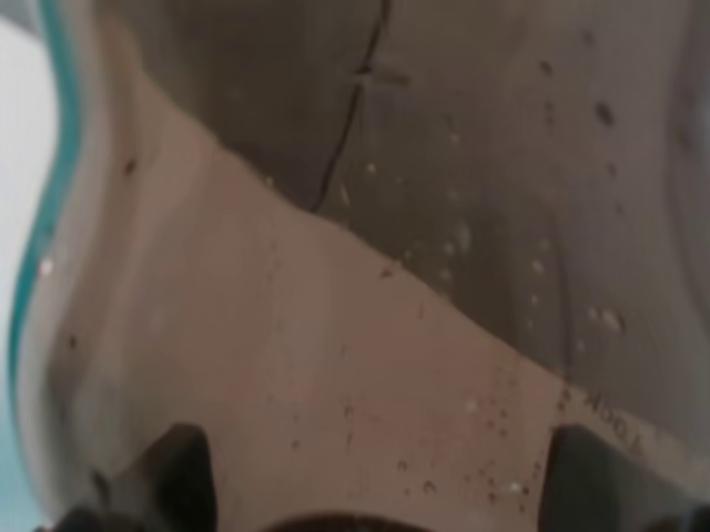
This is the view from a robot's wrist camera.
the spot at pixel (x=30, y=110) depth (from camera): 0.348 metres.
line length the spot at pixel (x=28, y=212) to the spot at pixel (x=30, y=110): 0.070 metres.
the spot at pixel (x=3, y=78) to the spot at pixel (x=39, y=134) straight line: 0.043 metres.
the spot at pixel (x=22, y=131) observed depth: 0.337 metres.
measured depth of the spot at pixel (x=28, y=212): 0.309 metres.
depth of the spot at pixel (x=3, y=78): 0.354 metres.
